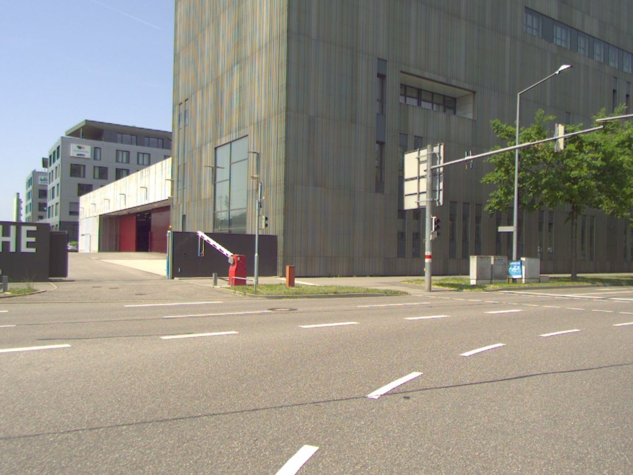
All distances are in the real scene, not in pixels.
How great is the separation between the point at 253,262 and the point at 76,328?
12423 millimetres

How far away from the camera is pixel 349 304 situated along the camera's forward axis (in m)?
14.3

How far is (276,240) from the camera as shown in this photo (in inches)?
1069

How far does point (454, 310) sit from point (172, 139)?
3290 centimetres

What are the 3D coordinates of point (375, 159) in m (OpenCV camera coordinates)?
(3.52, -4.57, 31.48)

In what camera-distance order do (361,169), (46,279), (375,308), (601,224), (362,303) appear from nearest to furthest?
(375,308) → (362,303) → (46,279) → (361,169) → (601,224)

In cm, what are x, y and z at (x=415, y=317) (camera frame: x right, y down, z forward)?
(221, 172, 1157)

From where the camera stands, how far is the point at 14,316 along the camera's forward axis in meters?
10.7

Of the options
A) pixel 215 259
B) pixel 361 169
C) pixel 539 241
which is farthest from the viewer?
pixel 539 241

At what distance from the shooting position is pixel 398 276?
27050 mm

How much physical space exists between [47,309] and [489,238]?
31383mm

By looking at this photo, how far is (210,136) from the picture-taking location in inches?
1354

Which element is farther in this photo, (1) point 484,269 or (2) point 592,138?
(2) point 592,138

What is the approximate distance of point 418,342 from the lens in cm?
827

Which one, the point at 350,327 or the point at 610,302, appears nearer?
the point at 350,327

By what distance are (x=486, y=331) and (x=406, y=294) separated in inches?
344

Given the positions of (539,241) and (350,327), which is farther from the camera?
(539,241)

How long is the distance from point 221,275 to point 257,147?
332 inches

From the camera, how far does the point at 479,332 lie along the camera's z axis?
31.2 ft

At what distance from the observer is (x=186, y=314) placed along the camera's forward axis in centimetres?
1157

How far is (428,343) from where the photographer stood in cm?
830

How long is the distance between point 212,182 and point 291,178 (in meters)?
9.12

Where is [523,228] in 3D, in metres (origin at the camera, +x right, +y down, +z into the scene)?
(15.51, -0.63, 39.52)
